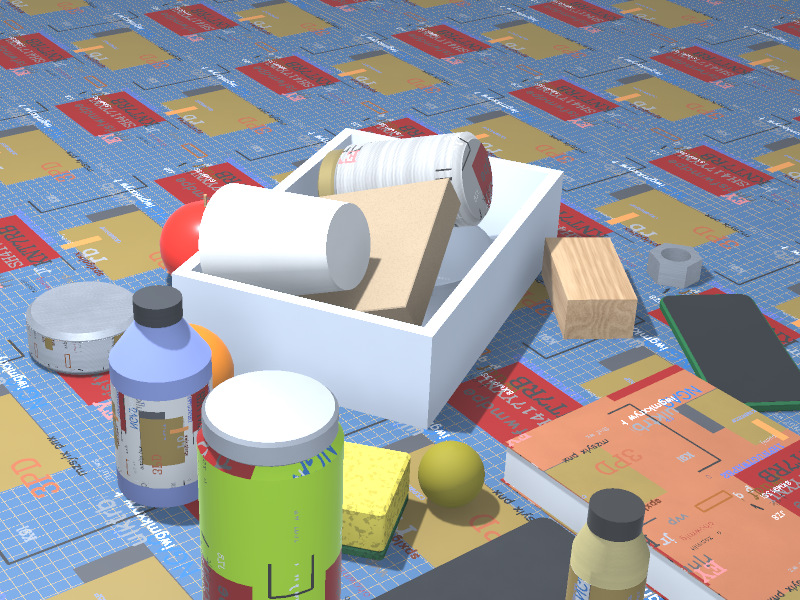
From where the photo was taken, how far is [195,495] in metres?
0.928

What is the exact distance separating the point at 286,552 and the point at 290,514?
0.080 ft

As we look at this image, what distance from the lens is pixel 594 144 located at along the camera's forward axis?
57.38 inches

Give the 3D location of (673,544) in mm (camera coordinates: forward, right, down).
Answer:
(861, 162, 145)

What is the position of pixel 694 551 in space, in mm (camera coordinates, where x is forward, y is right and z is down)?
(856, 174, 148)

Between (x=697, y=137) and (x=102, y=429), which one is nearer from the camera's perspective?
(x=102, y=429)

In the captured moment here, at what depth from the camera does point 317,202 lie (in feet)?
3.341

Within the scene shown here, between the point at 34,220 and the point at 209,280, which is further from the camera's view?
the point at 34,220

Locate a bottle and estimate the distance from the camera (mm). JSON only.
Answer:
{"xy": [610, 549], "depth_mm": 773}

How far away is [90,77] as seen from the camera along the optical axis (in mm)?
1566

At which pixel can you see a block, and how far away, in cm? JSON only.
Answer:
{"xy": [588, 288], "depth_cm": 112.2}

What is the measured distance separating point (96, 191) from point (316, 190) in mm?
228

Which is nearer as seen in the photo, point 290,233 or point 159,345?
point 159,345

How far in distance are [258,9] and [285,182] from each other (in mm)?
668

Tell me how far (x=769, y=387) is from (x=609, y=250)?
0.188 m

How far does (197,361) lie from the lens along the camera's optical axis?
0.890 meters

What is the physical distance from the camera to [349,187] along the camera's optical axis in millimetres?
1154

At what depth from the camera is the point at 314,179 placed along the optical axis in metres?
1.214

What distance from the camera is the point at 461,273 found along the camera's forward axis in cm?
118.6
